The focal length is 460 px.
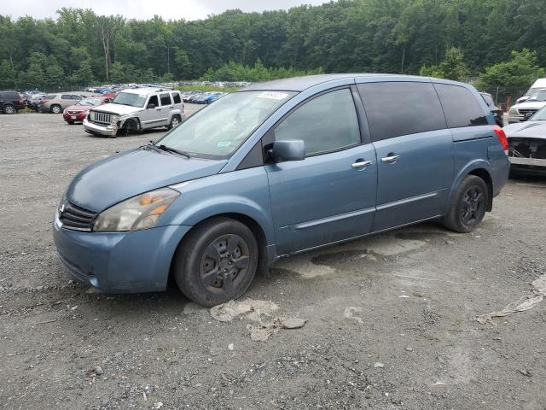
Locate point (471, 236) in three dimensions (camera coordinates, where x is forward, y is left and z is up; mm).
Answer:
(5352, -2286, -359)

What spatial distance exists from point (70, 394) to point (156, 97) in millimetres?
17533

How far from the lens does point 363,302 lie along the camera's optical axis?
3752mm

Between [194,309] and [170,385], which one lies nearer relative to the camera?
[170,385]

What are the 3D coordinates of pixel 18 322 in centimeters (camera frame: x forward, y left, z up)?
(345, 189, -87)

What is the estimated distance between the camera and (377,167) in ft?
14.1

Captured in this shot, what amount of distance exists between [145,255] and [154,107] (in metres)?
16.6

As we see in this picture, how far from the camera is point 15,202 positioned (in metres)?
7.17

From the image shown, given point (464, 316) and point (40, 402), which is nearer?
point (40, 402)

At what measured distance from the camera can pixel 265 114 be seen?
13.0 feet

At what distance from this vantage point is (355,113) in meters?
4.33

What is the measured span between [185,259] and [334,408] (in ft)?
4.88

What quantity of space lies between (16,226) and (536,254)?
6016 mm

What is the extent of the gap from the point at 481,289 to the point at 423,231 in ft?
5.00

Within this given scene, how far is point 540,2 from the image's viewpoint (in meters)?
78.5

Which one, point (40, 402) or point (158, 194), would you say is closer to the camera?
point (40, 402)

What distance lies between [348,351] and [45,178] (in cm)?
802

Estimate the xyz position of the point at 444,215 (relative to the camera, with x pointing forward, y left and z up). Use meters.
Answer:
(5.18, -1.91, -0.12)

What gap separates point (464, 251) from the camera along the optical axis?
4.88 metres

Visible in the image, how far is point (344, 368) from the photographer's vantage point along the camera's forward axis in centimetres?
290

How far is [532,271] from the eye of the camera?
14.3 feet

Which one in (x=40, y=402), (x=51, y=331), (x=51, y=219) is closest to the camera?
(x=40, y=402)

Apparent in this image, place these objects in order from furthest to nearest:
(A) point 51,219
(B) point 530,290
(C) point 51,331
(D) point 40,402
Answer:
(A) point 51,219 > (B) point 530,290 > (C) point 51,331 > (D) point 40,402
